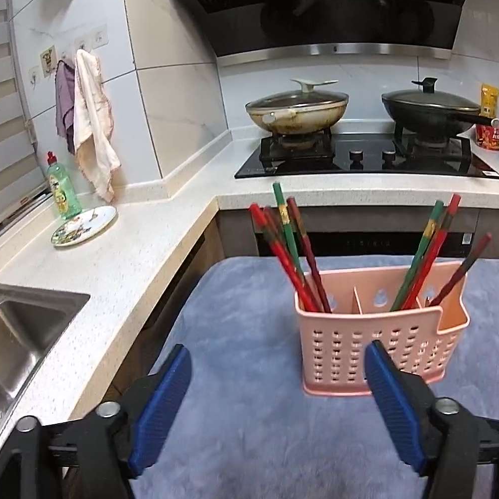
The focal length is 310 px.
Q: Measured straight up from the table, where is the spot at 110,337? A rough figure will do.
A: 0.06 m.
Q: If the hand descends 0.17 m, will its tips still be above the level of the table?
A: Yes.
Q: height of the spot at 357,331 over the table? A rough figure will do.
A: 0.12 m.
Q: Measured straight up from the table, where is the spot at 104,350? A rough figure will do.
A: 0.06 m.
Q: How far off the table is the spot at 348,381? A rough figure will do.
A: 0.03 m.
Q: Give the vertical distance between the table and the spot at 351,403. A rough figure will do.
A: 0.00 m.
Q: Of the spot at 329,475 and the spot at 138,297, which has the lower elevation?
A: The spot at 329,475.
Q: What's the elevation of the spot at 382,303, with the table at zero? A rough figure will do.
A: 0.10 m.
